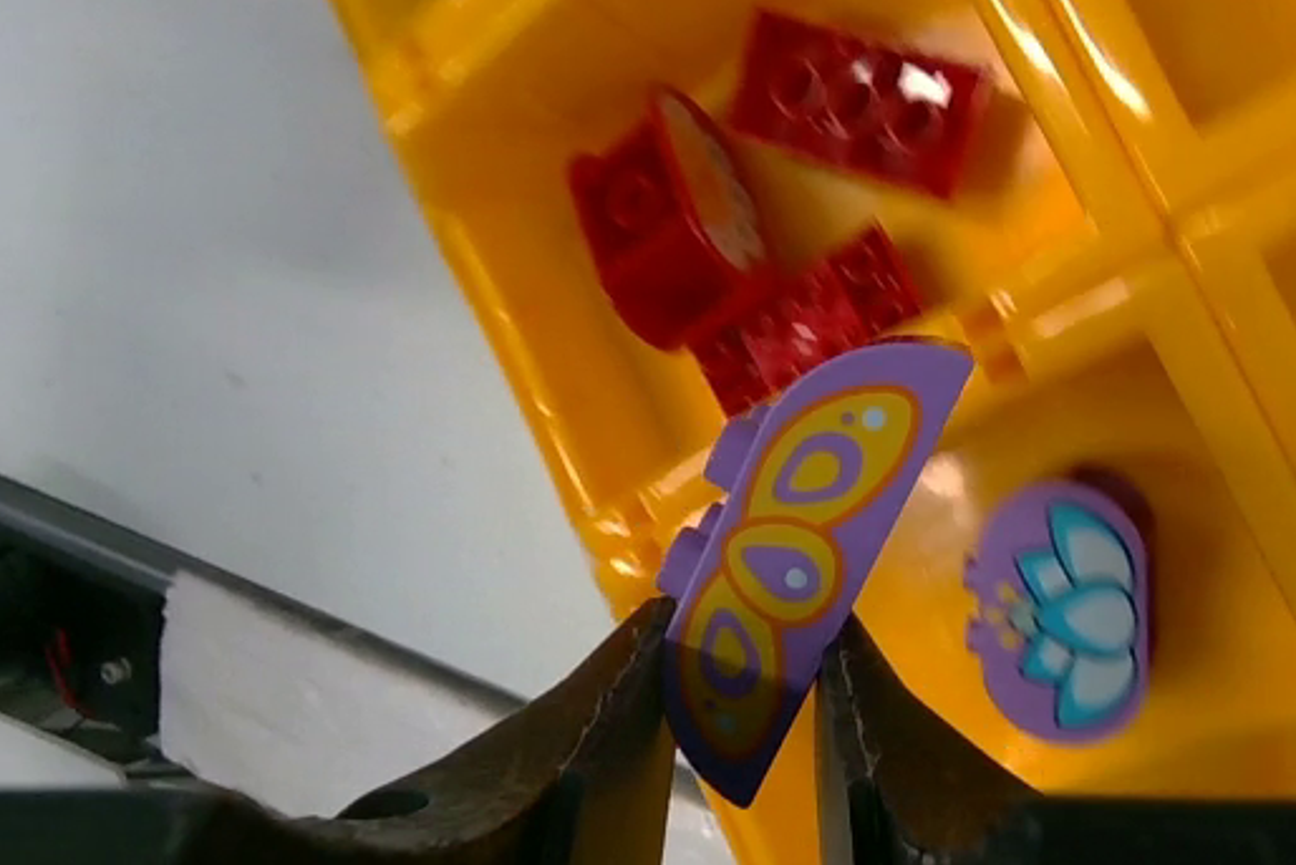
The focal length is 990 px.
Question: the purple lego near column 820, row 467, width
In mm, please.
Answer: around 20 millimetres

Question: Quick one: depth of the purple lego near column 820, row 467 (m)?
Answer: around 0.118 metres

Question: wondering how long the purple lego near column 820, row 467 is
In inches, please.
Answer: around 2.2 inches

